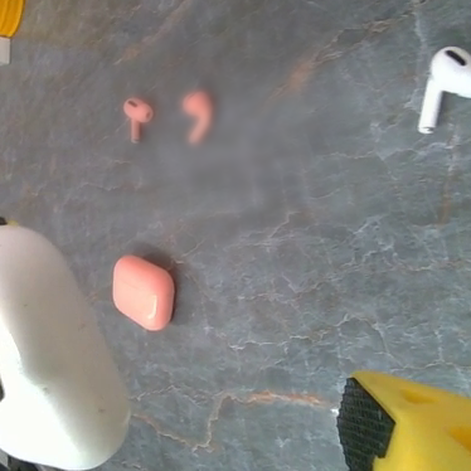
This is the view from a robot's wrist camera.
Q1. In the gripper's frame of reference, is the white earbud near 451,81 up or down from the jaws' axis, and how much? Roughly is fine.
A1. up 4 cm

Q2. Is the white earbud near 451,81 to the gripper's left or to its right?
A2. right

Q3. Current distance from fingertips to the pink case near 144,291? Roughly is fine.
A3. 25 cm

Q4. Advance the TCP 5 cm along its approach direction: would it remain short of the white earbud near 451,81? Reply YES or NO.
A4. YES

